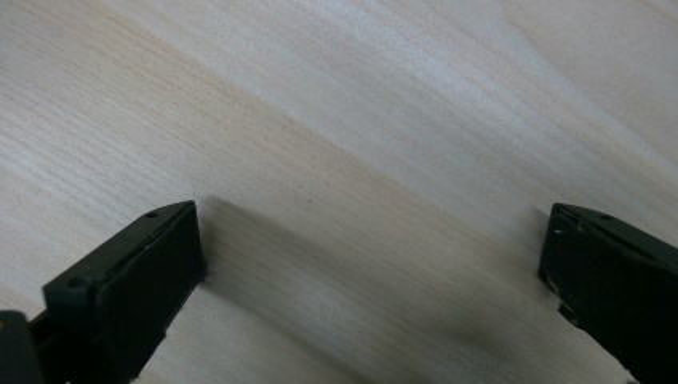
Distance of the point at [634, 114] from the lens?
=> approx. 10.3 cm
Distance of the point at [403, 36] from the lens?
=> approx. 10.4 cm
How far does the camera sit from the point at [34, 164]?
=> approx. 10.6 cm
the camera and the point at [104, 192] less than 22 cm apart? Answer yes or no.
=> yes
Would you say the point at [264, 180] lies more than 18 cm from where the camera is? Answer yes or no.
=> no
